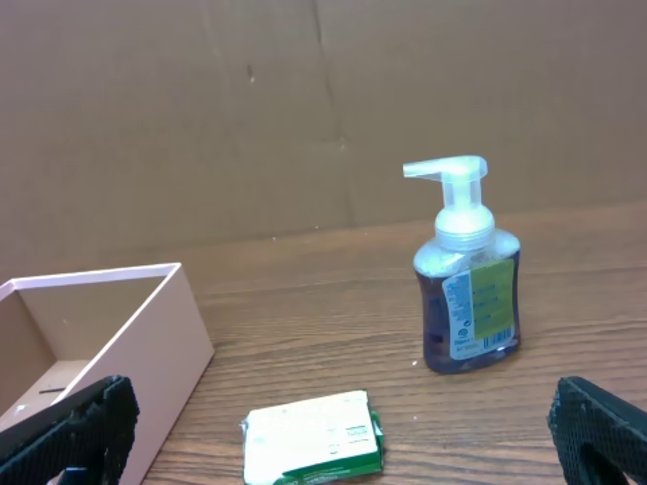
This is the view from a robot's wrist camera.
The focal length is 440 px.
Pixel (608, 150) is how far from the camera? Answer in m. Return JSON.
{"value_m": 0.531}
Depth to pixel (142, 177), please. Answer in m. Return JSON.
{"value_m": 0.676}
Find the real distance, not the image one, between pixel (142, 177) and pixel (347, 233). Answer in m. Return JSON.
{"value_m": 0.326}
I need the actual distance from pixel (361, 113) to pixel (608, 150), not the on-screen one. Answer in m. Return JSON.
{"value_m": 0.313}
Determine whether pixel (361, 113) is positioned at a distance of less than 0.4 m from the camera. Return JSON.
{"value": false}
